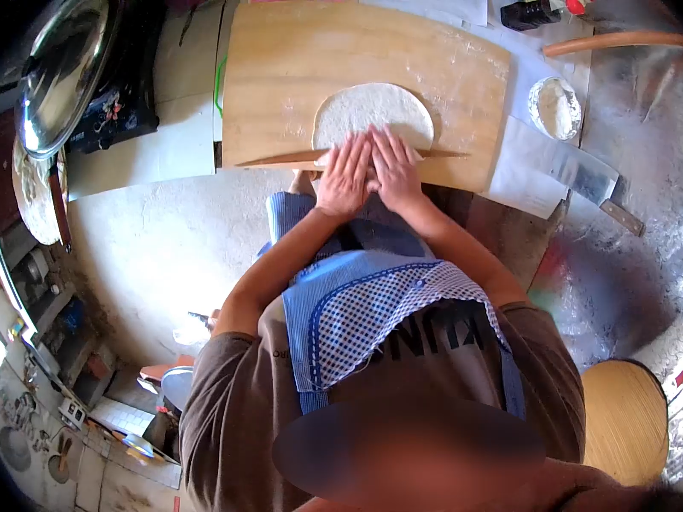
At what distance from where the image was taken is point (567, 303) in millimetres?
513

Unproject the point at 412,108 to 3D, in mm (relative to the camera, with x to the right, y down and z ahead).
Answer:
(129, -279, 427)

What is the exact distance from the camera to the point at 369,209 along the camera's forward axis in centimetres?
63.4

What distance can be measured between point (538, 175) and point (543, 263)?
281 millimetres

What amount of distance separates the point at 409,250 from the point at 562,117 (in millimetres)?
521

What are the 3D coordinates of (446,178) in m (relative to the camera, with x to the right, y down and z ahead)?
(0.213, -0.162, 0.496)

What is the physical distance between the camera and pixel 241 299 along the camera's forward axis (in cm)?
33.8

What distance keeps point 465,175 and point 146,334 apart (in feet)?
8.559

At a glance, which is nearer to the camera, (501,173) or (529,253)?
(501,173)

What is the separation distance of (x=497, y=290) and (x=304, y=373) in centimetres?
28.8

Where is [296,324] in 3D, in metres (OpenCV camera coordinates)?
(-0.041, 0.062, 0.231)

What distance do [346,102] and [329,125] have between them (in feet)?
0.171

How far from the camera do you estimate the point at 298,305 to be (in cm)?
25.0

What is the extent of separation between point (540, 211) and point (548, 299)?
0.867 ft

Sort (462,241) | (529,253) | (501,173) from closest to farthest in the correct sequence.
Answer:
(462,241) → (501,173) → (529,253)

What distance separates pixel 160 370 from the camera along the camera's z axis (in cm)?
140.5

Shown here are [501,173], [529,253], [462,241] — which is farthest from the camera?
[529,253]

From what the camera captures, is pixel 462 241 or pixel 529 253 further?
pixel 529 253

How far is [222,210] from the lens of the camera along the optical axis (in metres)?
1.316

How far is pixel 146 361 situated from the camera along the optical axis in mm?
2090

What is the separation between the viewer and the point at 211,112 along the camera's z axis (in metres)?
0.454

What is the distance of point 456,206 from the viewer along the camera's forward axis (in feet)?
4.038
